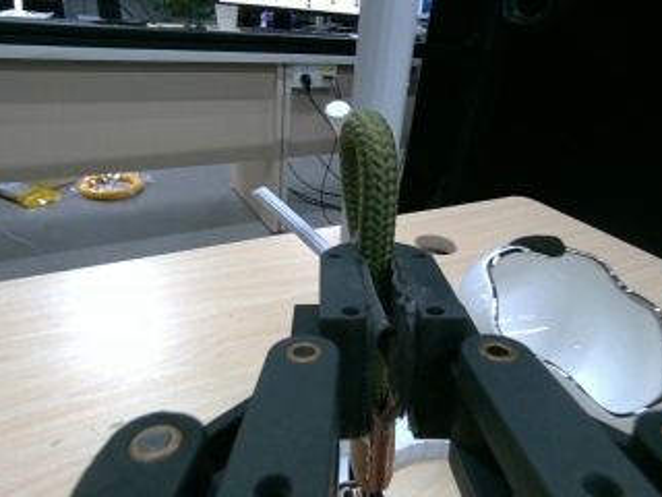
> Now find how far pixel (147, 251) is from pixel (447, 119). Give it in m.
1.20 meters
> Please report the distance between the lens and pixel (447, 119). Give it in m.
1.44 meters
> What's the camera's distance to pixel (160, 359), in m?
0.34 meters
> Tell me how far into the scene pixel (329, 61) sits, measured from the camera. Give it in m.
1.65 meters
> i need the depth for pixel (238, 114)
Give it in m.
1.64 meters
